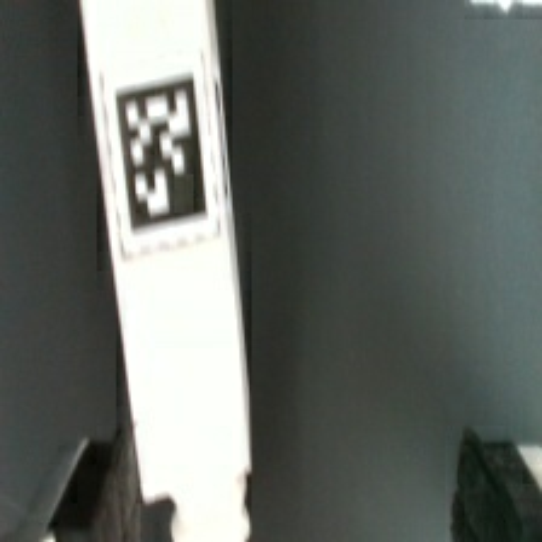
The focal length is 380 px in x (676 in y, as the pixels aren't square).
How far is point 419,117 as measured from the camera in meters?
0.131

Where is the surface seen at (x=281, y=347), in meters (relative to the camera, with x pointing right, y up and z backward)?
(0.002, -0.016, -0.137)

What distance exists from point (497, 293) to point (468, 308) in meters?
0.011

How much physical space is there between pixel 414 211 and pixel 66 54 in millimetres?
120

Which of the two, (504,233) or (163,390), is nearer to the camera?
(163,390)

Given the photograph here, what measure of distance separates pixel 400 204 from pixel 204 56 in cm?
7.5

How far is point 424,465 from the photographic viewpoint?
14.5cm

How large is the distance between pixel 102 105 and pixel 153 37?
0.63 inches

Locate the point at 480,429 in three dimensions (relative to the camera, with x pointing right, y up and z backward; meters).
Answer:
(0.078, -0.035, -0.145)

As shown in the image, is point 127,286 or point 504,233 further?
point 504,233

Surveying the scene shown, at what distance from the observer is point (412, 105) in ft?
0.429

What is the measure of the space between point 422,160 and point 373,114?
0.019 metres

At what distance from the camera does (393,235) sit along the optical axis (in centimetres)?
13.5

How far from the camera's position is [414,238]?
13.6 centimetres

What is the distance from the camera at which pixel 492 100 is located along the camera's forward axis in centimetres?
13.2

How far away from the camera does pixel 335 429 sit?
14.2 centimetres

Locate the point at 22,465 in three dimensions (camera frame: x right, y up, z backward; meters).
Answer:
(-0.089, -0.040, -0.136)

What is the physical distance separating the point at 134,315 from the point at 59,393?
5.2cm

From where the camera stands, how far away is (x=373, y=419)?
142 millimetres

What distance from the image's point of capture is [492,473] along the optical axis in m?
0.074

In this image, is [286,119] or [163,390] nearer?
[163,390]
